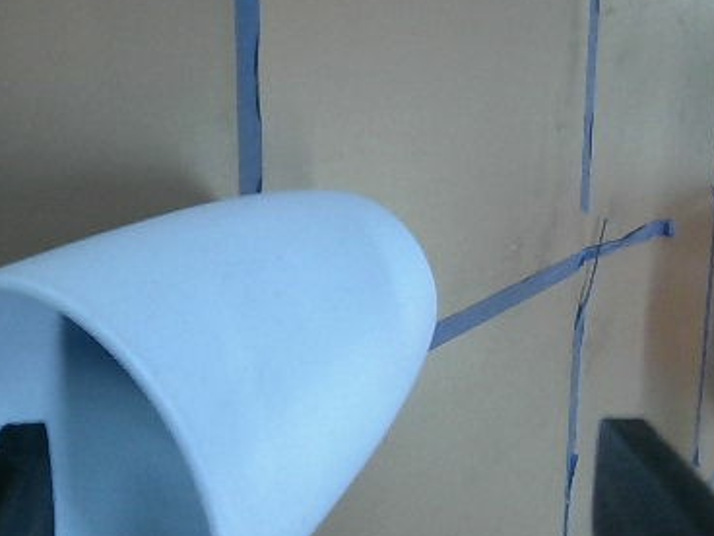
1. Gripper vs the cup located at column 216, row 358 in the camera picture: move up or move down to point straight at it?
up
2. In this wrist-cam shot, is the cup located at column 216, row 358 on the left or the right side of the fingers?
left
